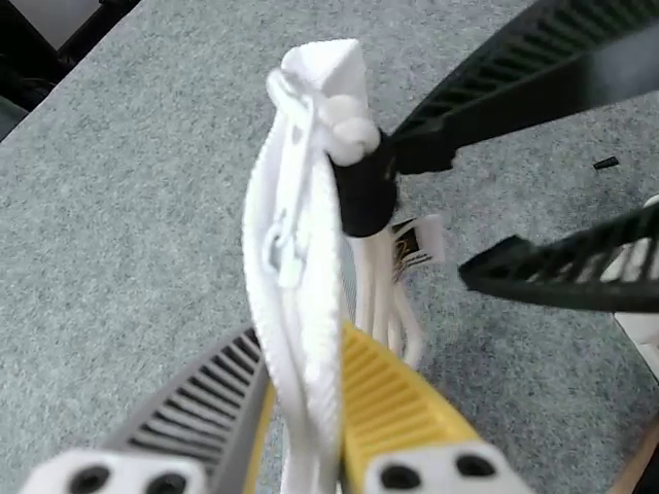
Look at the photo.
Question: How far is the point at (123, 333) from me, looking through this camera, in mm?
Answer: 316 millimetres

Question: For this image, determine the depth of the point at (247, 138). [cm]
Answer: 34.4 centimetres

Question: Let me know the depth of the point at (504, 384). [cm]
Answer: 25.5 centimetres

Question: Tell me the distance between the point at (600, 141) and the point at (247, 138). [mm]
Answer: 231 millimetres

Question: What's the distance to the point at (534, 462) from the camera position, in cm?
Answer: 23.9 centimetres

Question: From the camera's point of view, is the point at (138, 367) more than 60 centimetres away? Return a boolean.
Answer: false

